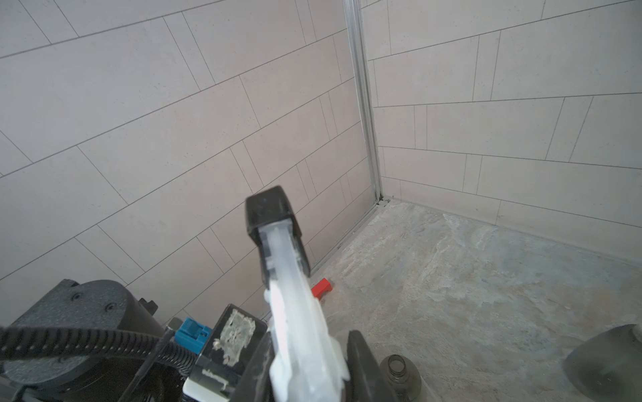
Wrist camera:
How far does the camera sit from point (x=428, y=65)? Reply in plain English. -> 56.3 cm or so.
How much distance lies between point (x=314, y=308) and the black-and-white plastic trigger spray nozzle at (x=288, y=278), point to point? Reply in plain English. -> The distance is about 1.4 cm.
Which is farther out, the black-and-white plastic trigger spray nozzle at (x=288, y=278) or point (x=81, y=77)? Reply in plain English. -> That's point (x=81, y=77).
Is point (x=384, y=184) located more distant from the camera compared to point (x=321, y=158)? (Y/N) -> Y
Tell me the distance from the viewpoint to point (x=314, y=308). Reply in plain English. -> 8.4 cm, roughly.
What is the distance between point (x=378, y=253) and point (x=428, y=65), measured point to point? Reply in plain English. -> My estimate is 48.9 cm.
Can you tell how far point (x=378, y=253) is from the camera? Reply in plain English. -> Depth: 70.2 cm.
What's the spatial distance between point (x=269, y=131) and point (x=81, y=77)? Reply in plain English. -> Close to 34.1 cm.
